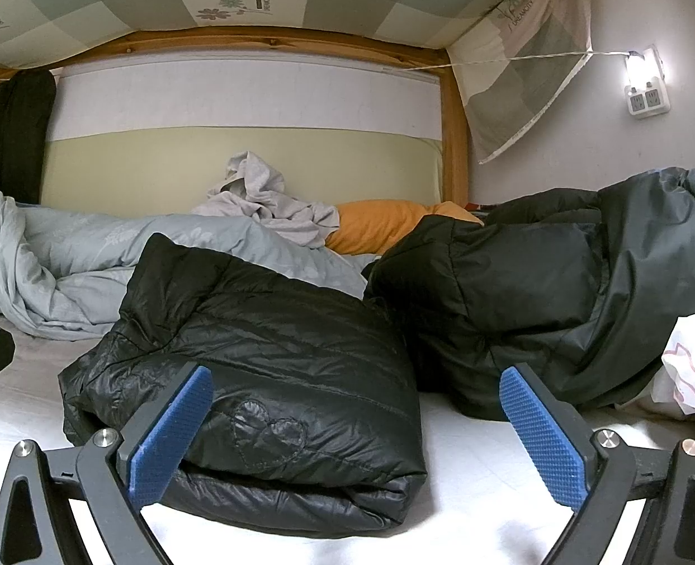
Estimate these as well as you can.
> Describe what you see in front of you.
Two bulky black padded items lie on a bed with a white sheet, with rumpled pale blue-grey bedding and an orange item behind them, and a lit bulb on the wall at the upper right.
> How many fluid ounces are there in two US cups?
Two US cups hold 16 US fluid ounces.
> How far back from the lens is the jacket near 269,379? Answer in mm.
Approximately 205mm.
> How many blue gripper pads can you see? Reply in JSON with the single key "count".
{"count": 2}
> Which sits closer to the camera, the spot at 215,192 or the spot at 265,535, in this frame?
The spot at 265,535.
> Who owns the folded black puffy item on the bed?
I can't tell from the photo who owns it.
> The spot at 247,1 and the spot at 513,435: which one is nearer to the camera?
The spot at 513,435.
